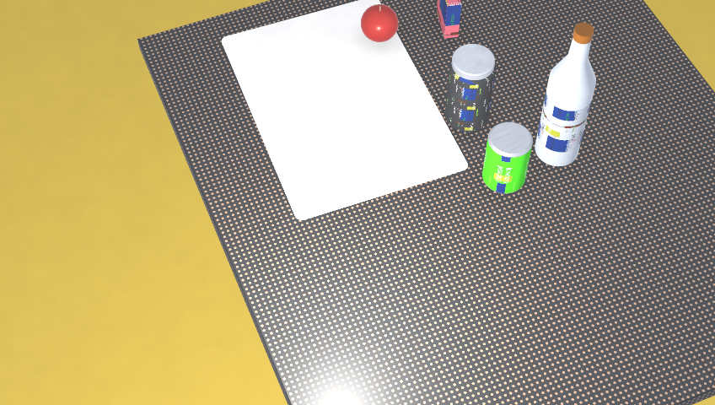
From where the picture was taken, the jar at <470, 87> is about 1.96 metres away.
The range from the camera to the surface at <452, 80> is 1.97 metres.
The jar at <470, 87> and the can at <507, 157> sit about 0.14 metres from each other.
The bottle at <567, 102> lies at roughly 1.88 metres from the camera.
